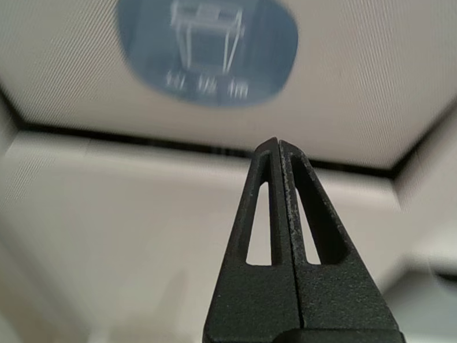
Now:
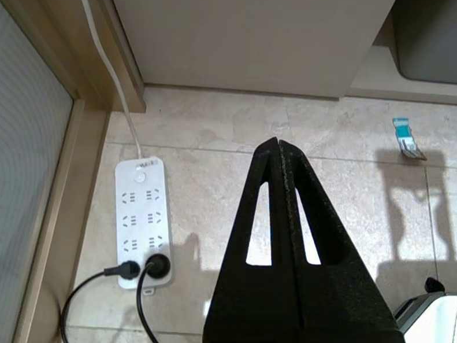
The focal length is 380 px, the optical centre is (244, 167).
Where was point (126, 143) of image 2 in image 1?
out of view
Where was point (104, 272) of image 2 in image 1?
out of view
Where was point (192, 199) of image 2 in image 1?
out of view
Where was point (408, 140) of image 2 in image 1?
out of view
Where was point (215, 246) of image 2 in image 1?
out of view
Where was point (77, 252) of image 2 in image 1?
out of view
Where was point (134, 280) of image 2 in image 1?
out of view
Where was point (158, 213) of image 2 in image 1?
out of view
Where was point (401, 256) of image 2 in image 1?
out of view
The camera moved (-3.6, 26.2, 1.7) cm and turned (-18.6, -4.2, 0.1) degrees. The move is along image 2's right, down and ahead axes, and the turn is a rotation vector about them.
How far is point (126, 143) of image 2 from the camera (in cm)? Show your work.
Match in image 1: out of view, so can't triangulate
Estimated depth: about 74.6 cm
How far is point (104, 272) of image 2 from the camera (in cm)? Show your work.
Match in image 1: out of view, so can't triangulate
Estimated depth: about 61.0 cm
